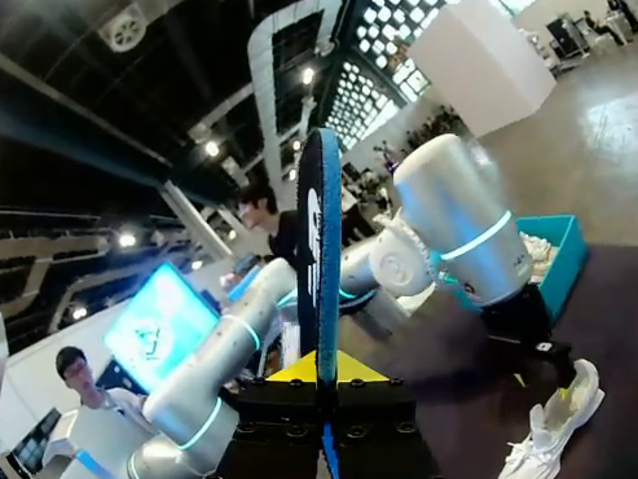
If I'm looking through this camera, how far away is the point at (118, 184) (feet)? 15.7ft
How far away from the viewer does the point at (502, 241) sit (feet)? 0.8ft
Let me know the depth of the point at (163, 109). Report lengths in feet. 15.3ft
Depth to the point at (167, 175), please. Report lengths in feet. 20.4ft
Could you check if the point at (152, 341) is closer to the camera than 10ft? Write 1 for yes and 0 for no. 1
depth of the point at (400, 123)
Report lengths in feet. 23.3ft
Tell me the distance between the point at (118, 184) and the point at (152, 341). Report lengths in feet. 15.7ft
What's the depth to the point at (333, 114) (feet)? 26.1ft
